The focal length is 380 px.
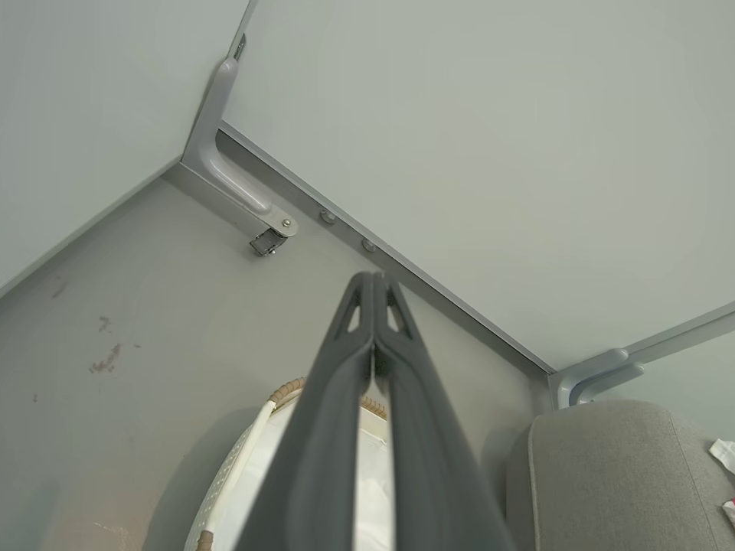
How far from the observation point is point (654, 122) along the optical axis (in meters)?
0.507

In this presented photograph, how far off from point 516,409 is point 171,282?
2.517 ft

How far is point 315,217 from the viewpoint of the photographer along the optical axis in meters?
0.789

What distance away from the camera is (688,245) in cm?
62.2

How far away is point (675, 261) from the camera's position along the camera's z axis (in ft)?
2.123

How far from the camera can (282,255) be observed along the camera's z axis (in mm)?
685

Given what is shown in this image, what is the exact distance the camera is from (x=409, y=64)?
0.526 metres

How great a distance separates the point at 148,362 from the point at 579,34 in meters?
0.691

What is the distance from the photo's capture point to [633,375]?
85.1cm

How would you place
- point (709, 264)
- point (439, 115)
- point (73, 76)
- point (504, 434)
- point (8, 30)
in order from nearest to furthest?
point (8, 30)
point (73, 76)
point (439, 115)
point (709, 264)
point (504, 434)

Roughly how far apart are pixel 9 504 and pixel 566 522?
658mm

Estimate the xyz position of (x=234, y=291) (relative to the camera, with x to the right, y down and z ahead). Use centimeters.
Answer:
(-21.0, 2.5, 59.2)

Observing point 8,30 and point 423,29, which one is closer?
point 8,30

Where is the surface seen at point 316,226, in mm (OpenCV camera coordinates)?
(-105, -105, 780)

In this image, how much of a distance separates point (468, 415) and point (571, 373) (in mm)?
313

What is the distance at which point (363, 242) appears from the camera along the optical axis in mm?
836

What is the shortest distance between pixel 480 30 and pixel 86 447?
2.261 feet

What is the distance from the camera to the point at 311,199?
757 mm

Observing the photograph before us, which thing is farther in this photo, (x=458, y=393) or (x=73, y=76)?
(x=458, y=393)

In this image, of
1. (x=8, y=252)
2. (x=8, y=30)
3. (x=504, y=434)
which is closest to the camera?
(x=8, y=30)

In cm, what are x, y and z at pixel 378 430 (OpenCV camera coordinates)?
(1.5, 18.8, 45.9)

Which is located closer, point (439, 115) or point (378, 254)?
point (439, 115)

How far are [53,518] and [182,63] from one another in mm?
475
